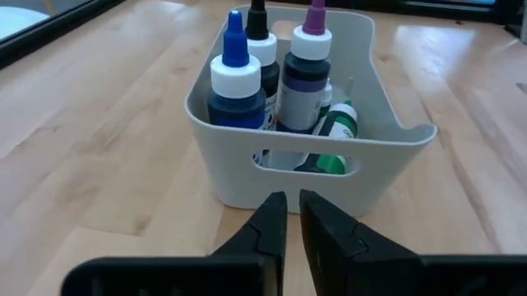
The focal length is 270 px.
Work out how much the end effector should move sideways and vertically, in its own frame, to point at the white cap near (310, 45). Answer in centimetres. 1.9 centimetres to the right, 6.1 centimetres up
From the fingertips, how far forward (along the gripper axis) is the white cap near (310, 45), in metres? 0.094 metres
